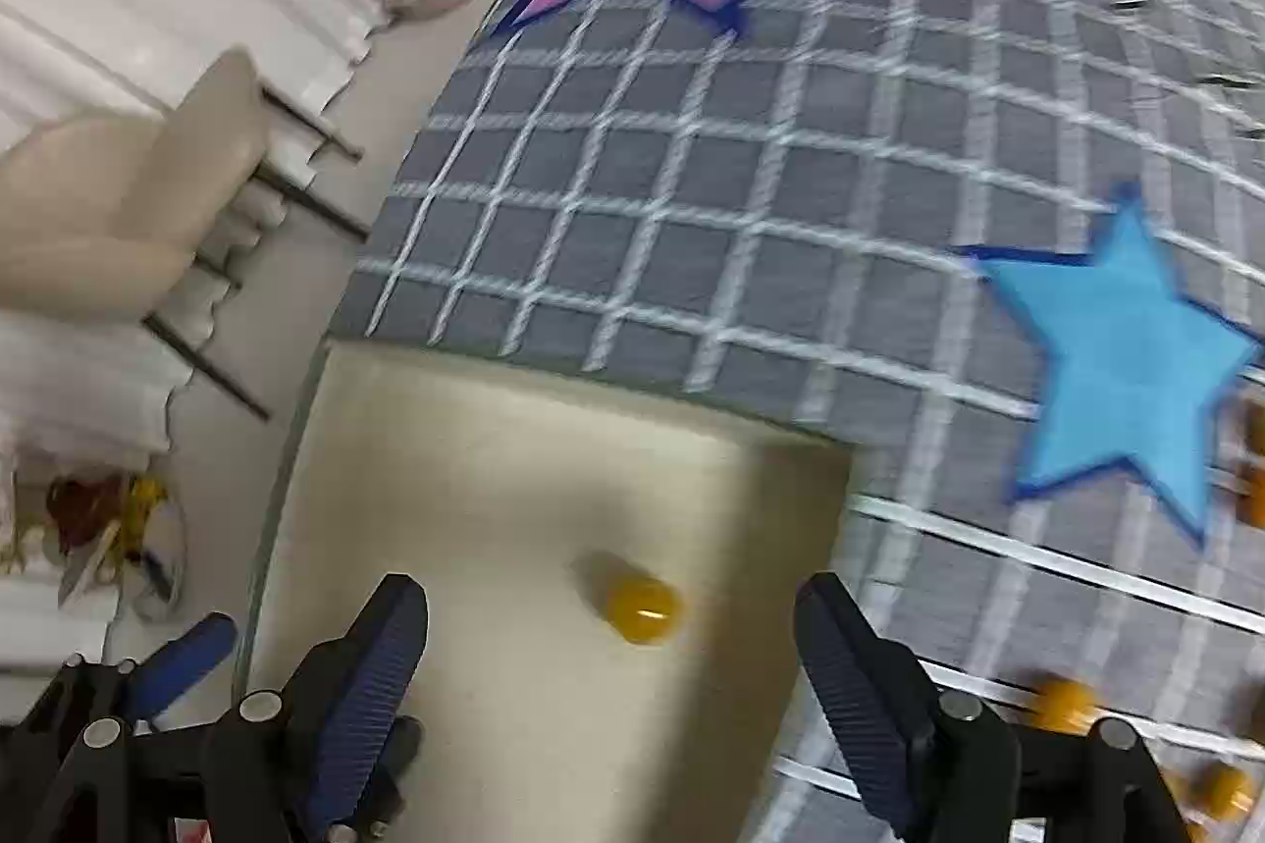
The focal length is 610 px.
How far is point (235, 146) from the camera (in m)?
0.67
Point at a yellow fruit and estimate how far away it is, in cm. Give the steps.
Position in the image: (642, 605)
Opposite edges: (622, 636), (660, 580)
Size in the image = sqrt((660 - 622)^2 + (636 - 580)^2) = 68 px
Physical size: about 2.1 cm
Distance = focal length * physical size / size in the image = 610 * 2.1 / 68 = 18.8 cm
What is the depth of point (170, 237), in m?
0.69
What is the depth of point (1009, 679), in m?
0.14
